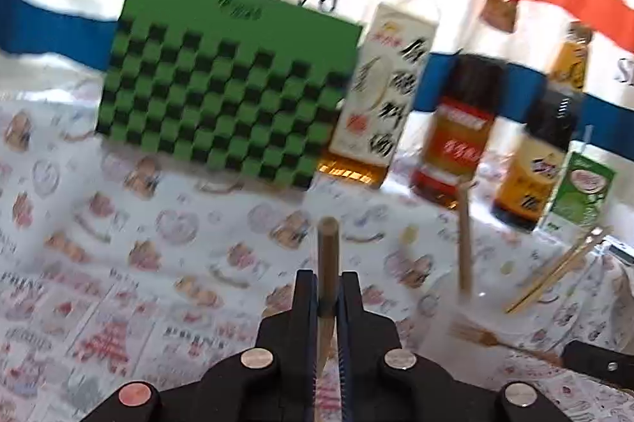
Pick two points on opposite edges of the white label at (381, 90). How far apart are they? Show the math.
Physical size ≈ 13.8 cm
Edges: (359, 160), (406, 13)
Apparent size = sqrt((406 - 359)^2 + (160 - 13)^2) = 154 px
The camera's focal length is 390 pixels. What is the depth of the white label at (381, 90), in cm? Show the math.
Distance = focal length * physical size / apparent size = 390 * 13.8 / 154 = 34.9 cm
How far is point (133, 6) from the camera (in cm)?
23.3
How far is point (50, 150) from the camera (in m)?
0.278
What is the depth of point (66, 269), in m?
0.308
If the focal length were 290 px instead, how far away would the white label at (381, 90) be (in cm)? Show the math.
Distance = focal length * physical size / apparent size = 290 * 13.8 / 154 = 26.0 cm
